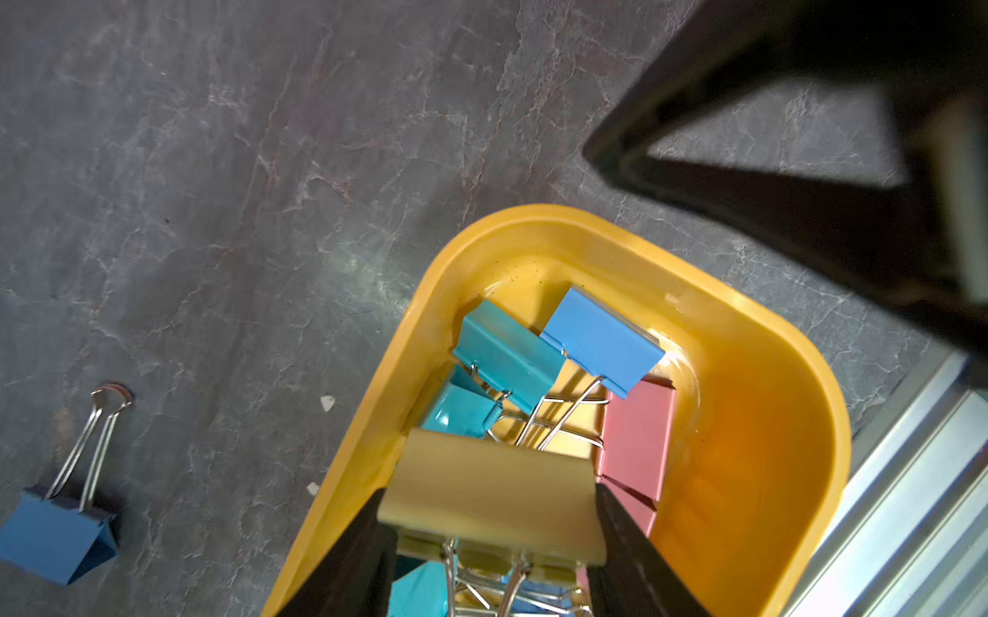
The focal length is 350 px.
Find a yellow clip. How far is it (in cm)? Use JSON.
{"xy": [481, 476], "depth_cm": 8.5}
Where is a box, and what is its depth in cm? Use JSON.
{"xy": [791, 374], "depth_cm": 12.8}
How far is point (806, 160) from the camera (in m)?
0.18
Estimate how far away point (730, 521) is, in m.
0.15
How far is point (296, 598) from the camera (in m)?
0.06
